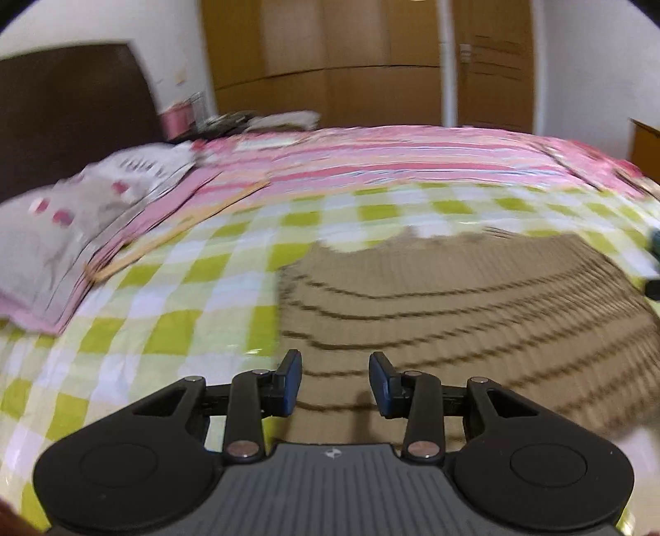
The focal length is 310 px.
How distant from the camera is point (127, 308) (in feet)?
1.015

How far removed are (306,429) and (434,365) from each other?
92 mm

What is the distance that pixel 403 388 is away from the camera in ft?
0.343

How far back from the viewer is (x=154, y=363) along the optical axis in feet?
0.795

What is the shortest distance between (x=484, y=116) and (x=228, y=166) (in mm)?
2612

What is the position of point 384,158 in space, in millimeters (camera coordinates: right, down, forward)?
(126, -312, 699)

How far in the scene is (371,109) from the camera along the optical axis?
193.3cm

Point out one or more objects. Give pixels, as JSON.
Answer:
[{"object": "dark headboard", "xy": [66, 107]}]

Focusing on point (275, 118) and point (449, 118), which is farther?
point (449, 118)

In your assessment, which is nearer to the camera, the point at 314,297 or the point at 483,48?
the point at 314,297

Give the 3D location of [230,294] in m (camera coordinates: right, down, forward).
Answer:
(-0.105, 0.009, 0.307)

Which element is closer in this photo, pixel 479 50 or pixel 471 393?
pixel 471 393

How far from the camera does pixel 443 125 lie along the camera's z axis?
201.5 cm

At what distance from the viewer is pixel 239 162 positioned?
836mm

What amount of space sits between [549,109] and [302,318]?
10.879ft

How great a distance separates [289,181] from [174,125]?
986 millimetres

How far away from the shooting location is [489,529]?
0.116 feet

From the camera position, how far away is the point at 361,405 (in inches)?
7.09
